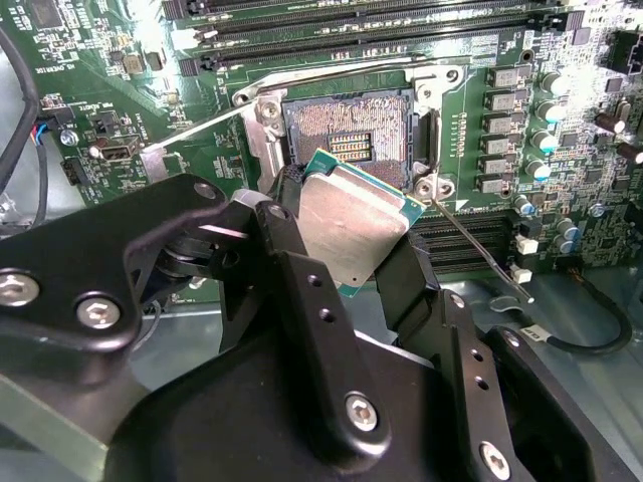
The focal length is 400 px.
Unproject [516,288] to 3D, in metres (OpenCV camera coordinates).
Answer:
(0.110, 0.028, 0.220)

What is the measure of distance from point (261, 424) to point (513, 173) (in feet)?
0.61

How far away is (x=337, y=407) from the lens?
6.2 centimetres

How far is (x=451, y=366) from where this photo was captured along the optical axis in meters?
0.09

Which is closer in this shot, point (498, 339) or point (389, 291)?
point (498, 339)

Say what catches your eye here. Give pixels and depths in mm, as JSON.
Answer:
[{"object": "cpu", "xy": [351, 224], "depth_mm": 150}]

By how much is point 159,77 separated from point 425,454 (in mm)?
177

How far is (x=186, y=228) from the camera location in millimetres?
98

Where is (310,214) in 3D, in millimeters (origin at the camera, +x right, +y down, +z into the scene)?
(-3, -9, 149)

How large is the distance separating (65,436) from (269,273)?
0.05 meters

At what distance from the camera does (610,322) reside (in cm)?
20.3

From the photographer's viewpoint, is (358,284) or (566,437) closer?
(566,437)

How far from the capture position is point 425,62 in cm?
17.1

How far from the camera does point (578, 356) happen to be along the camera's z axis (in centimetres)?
19.1

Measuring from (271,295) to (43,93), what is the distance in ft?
0.54

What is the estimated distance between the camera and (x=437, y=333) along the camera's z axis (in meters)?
0.11

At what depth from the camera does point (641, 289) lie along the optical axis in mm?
206

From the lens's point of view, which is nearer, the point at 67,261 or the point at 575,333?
the point at 67,261
